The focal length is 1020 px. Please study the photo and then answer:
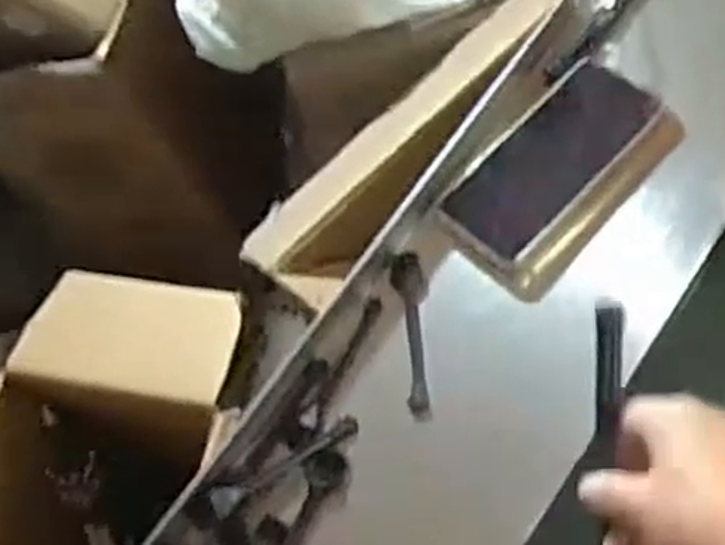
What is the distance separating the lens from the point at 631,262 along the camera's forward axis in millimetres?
638

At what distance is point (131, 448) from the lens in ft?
3.820

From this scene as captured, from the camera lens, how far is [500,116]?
701 mm

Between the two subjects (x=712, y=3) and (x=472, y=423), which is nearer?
(x=472, y=423)

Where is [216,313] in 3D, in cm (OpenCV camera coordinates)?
(-16.8, 4.8, 125.3)

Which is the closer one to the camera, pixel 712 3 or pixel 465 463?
pixel 465 463

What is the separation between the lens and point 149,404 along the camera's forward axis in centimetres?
118.9

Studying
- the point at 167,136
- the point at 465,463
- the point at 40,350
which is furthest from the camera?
the point at 167,136

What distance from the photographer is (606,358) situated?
0.546 meters

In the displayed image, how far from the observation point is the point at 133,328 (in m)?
1.190

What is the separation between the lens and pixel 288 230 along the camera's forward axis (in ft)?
3.510

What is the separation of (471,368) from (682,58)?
26.9cm

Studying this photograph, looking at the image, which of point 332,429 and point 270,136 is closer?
point 332,429

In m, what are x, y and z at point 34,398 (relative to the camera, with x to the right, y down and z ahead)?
(-0.330, 0.129, 1.113)

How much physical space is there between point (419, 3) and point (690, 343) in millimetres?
684

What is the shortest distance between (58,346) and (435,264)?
1.941 feet

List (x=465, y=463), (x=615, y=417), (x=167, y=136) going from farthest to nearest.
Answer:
(x=167, y=136), (x=465, y=463), (x=615, y=417)

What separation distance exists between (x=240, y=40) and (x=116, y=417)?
46.2 cm

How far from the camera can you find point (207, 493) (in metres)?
0.635

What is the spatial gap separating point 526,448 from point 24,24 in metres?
0.927

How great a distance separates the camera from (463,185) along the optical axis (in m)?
0.691

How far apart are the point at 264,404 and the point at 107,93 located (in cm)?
79.9

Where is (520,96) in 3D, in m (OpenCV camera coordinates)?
(0.111, -0.123, 0.706)
